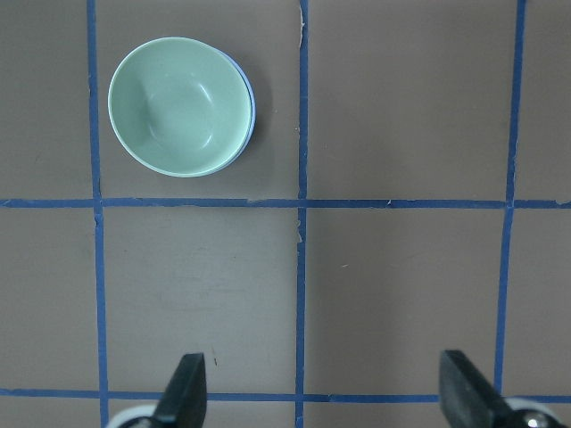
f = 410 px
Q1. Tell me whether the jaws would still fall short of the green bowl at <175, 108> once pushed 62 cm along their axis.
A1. No.

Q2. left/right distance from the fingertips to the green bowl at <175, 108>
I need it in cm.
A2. Left by 14.0 cm.

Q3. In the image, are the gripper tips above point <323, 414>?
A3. Yes.

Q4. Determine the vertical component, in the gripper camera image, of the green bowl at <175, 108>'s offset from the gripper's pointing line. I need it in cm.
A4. Up by 14.2 cm.

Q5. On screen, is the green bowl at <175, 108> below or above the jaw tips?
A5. Above.

